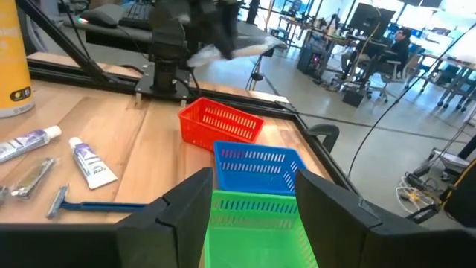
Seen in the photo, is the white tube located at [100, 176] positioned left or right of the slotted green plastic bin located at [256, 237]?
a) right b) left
b
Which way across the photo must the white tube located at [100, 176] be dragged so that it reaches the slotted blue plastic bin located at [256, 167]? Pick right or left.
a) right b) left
a
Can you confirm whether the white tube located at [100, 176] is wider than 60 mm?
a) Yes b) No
b
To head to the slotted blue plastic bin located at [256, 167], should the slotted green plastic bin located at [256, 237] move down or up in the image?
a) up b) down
a
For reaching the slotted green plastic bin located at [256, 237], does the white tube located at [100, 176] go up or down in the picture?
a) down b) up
a
